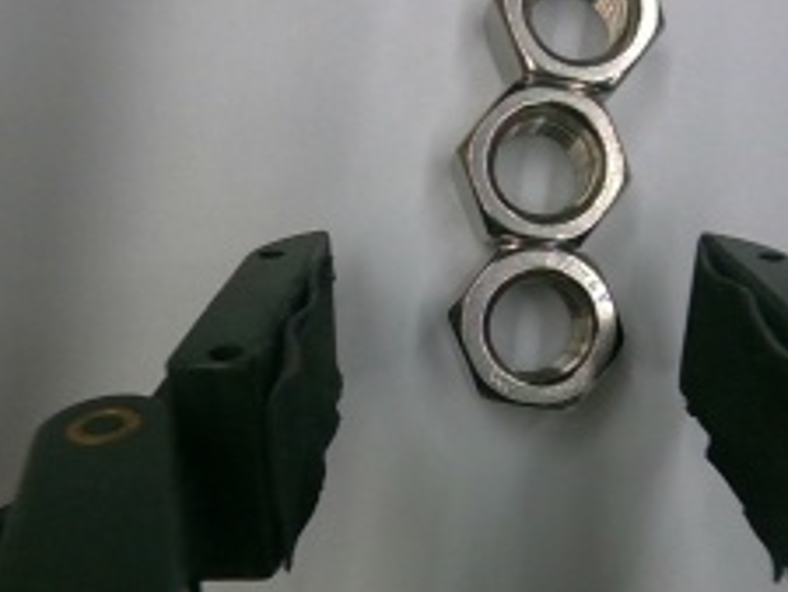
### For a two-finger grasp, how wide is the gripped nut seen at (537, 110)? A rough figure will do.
Approx. 2cm

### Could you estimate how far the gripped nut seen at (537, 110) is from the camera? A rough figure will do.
Approx. 11cm

